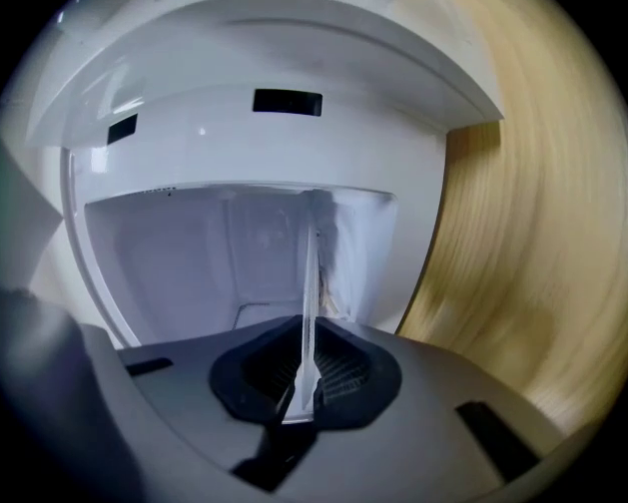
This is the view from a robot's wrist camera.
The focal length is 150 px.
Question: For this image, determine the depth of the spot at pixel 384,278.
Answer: The spot at pixel 384,278 is at a depth of 3.0 inches.

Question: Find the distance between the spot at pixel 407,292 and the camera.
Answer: The range from the camera to the spot at pixel 407,292 is 3.3 inches.

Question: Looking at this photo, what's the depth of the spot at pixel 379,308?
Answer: Measured from the camera, the spot at pixel 379,308 is 3.3 inches away.

